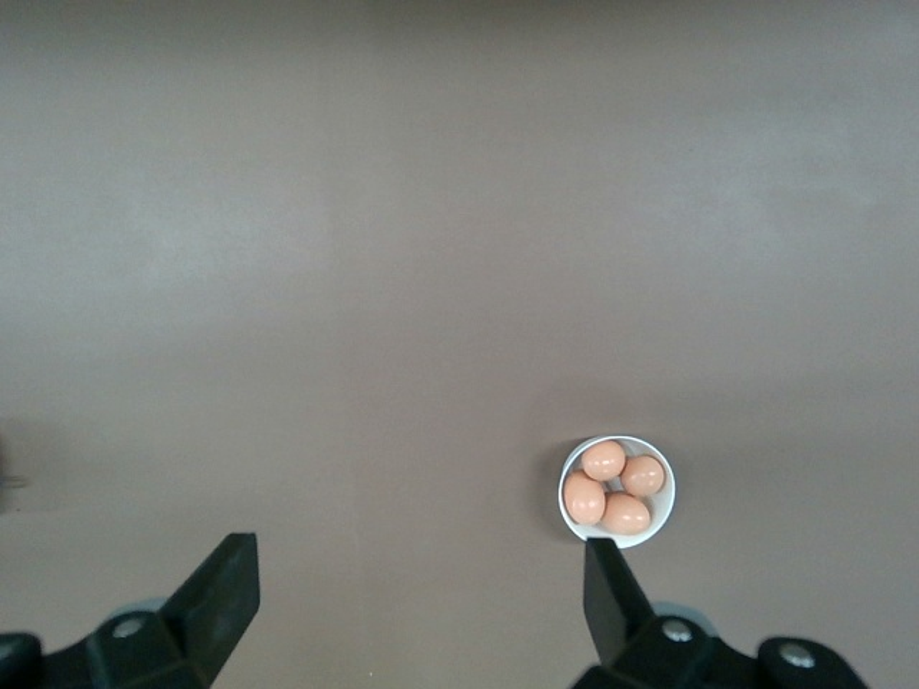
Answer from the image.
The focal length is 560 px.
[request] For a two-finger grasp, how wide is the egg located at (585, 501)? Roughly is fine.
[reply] 4 centimetres
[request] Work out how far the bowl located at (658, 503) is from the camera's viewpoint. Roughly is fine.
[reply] 57 centimetres
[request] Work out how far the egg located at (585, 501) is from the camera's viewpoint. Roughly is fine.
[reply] 56 centimetres
